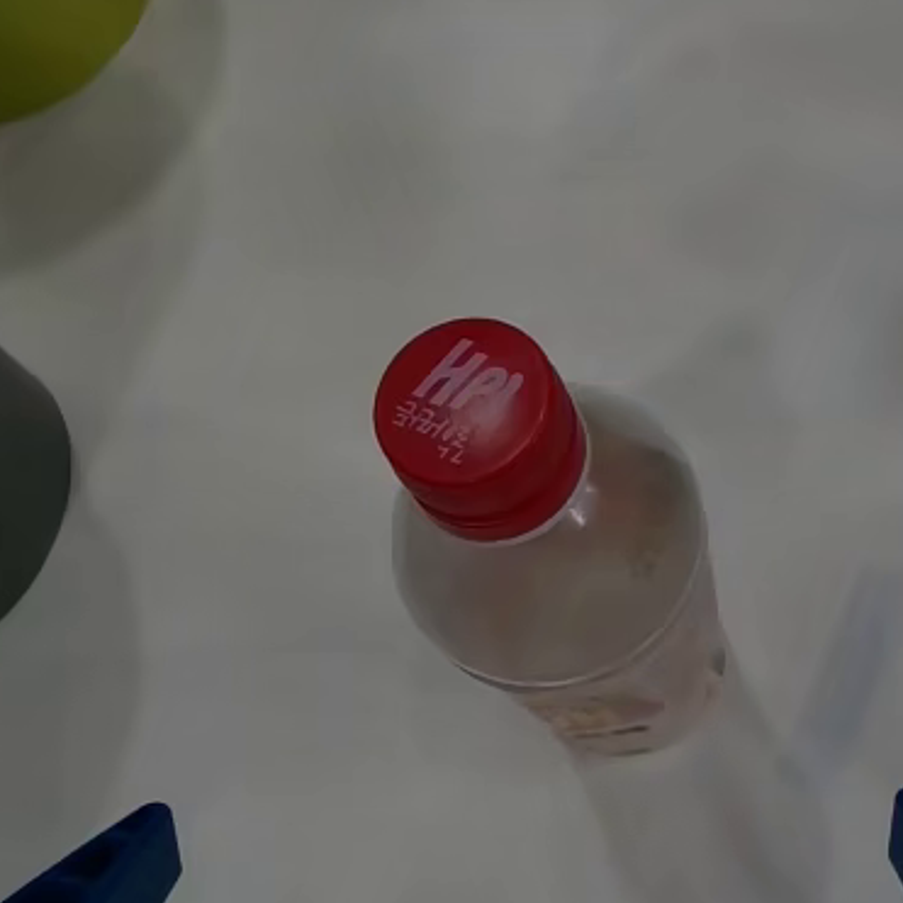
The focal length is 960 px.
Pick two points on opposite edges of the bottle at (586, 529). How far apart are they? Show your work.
Real span ≈ 6.5 cm
Endpoints: (395, 559), (701, 512)
Apparent span = √((701 - 395)² + (559 - 512)²) = 310 px
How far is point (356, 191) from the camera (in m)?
0.432
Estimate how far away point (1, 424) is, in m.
0.374
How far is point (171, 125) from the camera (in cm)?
46.8
